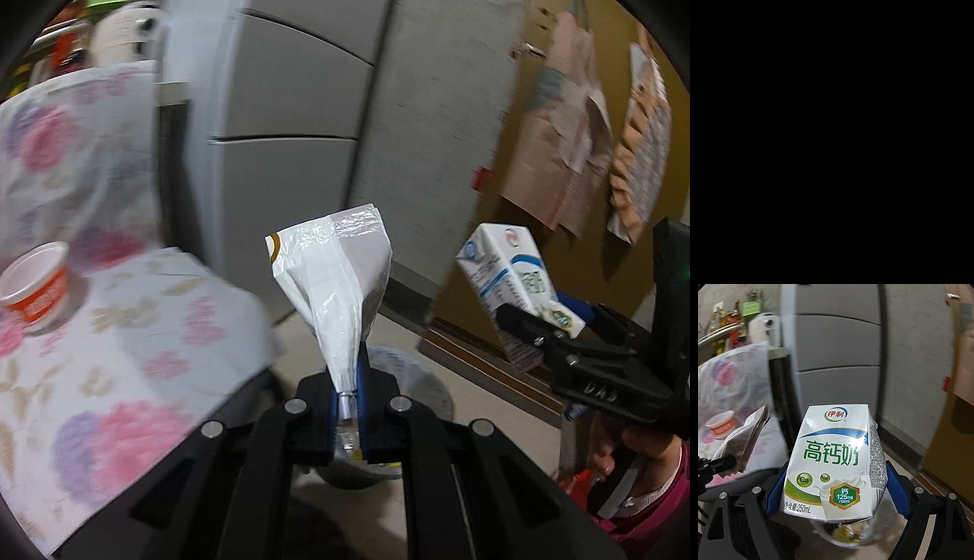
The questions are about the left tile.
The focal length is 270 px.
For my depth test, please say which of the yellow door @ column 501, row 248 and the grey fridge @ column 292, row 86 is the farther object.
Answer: The grey fridge
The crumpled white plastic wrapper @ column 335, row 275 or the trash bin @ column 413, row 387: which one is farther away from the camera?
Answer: The trash bin
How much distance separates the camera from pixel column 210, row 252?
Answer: 558 millimeters
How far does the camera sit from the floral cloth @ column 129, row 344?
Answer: 201 millimeters
